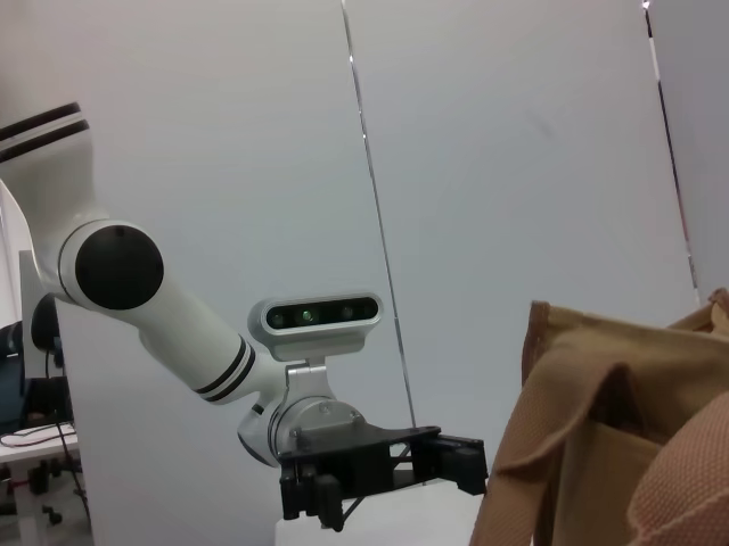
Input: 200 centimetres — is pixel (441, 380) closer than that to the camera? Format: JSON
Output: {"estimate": true}
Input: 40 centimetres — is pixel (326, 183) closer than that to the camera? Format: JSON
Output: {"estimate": false}
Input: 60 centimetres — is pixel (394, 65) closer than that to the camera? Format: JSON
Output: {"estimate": false}
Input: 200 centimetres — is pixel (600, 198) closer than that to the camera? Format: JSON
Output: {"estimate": true}
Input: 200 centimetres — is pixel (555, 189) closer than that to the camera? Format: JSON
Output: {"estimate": true}
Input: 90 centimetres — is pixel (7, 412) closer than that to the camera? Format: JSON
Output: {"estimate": false}
